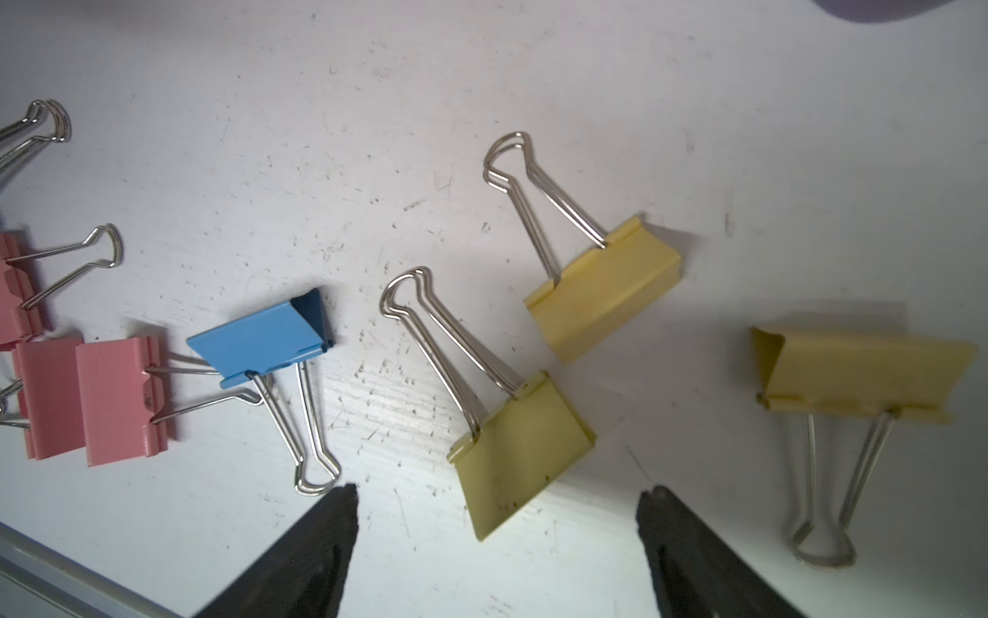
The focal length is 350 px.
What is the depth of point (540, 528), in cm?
14.0
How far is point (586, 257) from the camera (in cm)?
13.2
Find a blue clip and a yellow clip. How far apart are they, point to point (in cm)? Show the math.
Blue clip: at (279, 336), depth ≈ 14.1 cm
Yellow clip: at (595, 294), depth ≈ 12.3 cm
Offset across the image ≈ 12.5 cm
Depth offset = 14.1 - 12.3 = 1.8 cm
Total distance = √(offset across the image² + depth offset²) = √(12.5² + 1.8²) = 12.6 cm
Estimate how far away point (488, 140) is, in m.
0.140
